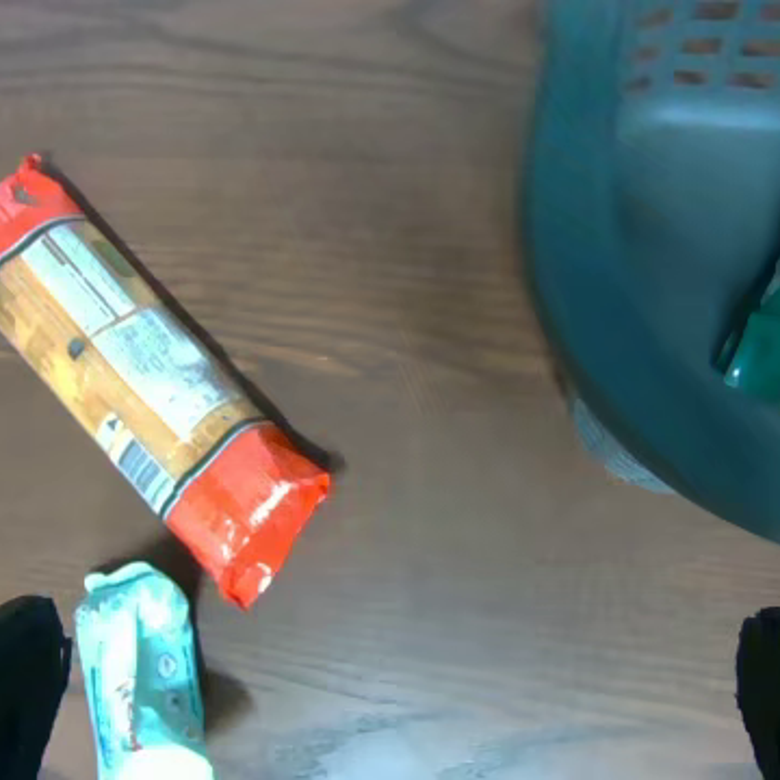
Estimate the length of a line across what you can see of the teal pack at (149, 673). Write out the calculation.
Physical span ≈ 5.5 cm
Opposite edges: (86, 682), (198, 667)
Span in the image = √((198 - 86)² + (682 - 667)²) = 113 px
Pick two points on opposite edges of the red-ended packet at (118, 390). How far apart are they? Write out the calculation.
Physical span ≈ 7.9 cm
Opposite edges: (80, 423), (187, 332)
Span in the image = √((187 - 80)² + (423 - 332)²) = 140 px
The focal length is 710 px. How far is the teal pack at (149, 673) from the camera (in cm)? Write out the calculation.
Distance = focal length × physical span / span in the image = 710 × 5.5 / 113 = 34.6 cm
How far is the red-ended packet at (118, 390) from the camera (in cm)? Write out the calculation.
Distance = focal length × physical span / span in the image = 710 × 7.9 / 140 = 40.1 cm
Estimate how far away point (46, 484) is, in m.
0.419
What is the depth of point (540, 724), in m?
0.370
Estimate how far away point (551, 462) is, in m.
0.401
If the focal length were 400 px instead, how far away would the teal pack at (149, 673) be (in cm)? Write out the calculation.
Distance = focal length × physical span / span in the image = 400 × 5.5 / 113 = 19.5 cm
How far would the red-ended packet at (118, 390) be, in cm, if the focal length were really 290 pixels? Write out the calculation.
Distance = focal length × physical span / span in the image = 290 × 7.9 / 140 = 16.4 cm
